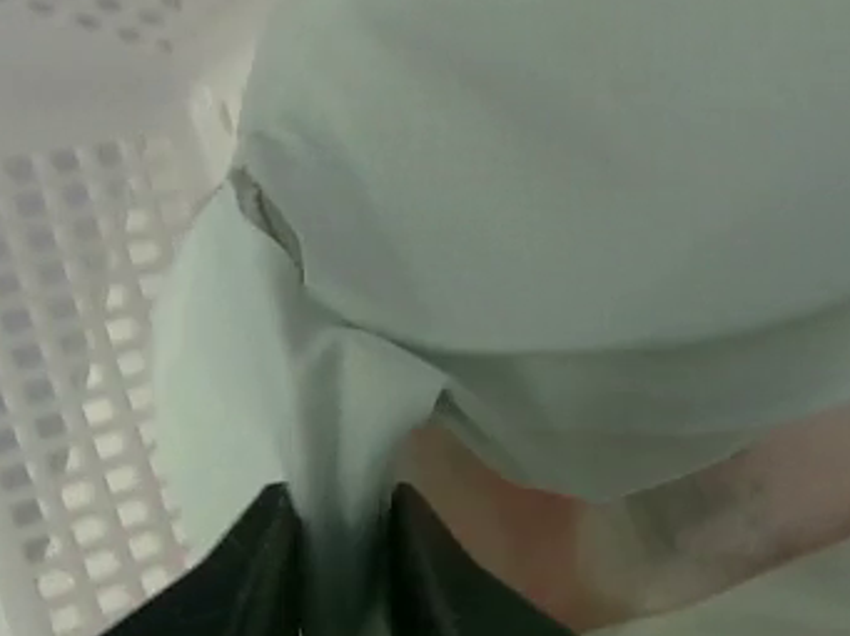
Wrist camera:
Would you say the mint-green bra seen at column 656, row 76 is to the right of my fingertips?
Yes
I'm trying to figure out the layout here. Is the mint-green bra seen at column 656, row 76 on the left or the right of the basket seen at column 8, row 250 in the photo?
Right
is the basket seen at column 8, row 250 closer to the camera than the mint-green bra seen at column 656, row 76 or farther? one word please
Farther
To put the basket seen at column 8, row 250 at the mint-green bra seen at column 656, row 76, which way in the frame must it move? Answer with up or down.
Up
